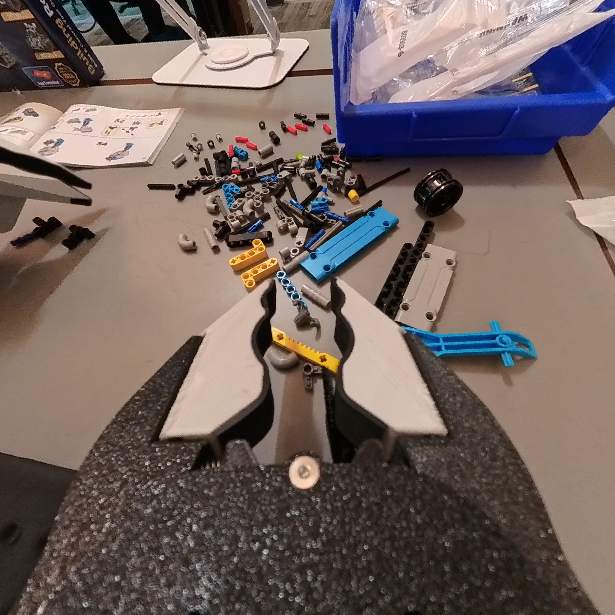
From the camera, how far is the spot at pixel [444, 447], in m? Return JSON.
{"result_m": 0.060}
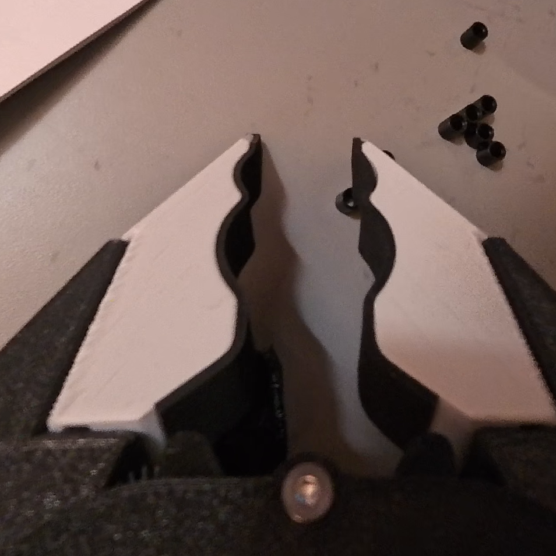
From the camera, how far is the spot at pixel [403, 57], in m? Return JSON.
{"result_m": 0.160}
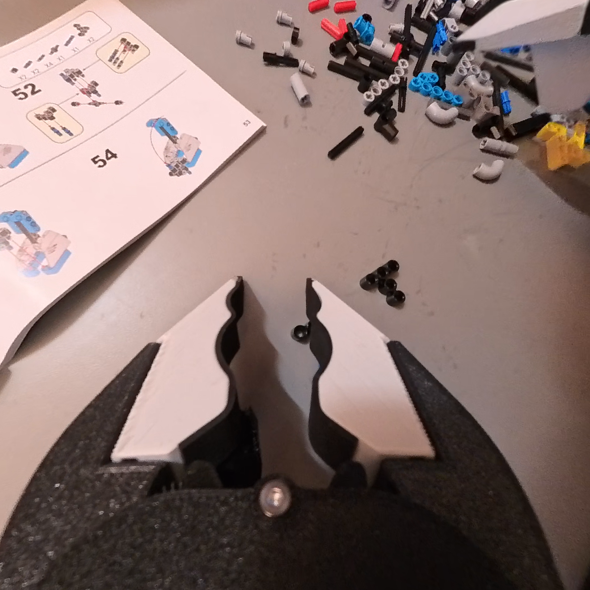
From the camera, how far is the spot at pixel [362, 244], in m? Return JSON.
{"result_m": 0.176}
